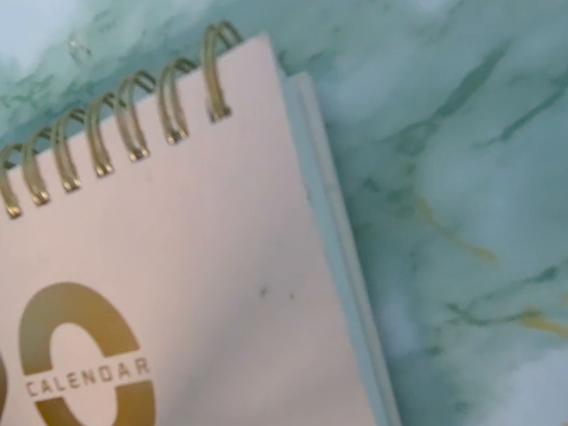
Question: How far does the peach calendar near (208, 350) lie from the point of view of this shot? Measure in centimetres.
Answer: 9.3 cm

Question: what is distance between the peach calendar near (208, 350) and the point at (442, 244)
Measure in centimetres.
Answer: 4.3 cm

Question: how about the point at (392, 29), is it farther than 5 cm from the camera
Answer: Yes

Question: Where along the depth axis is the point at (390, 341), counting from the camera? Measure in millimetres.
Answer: 89 mm

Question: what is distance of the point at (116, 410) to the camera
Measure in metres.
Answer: 0.104 m

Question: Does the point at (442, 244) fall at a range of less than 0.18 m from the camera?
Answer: Yes

